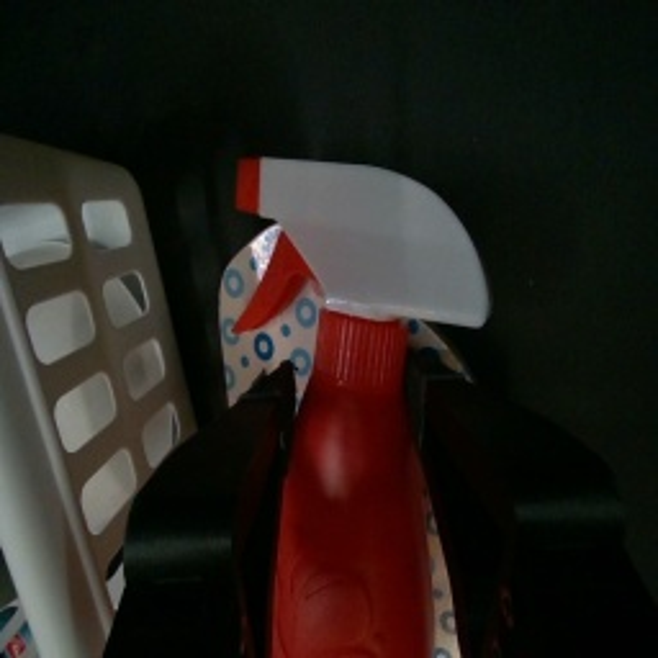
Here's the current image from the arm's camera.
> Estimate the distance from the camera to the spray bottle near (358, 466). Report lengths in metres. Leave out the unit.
0.122
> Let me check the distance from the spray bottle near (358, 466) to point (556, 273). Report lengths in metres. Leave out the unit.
0.106
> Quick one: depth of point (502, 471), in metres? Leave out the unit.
0.077
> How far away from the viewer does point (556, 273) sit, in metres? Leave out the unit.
0.164
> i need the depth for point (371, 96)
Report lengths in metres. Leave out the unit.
0.169
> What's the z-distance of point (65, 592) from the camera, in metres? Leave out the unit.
0.115
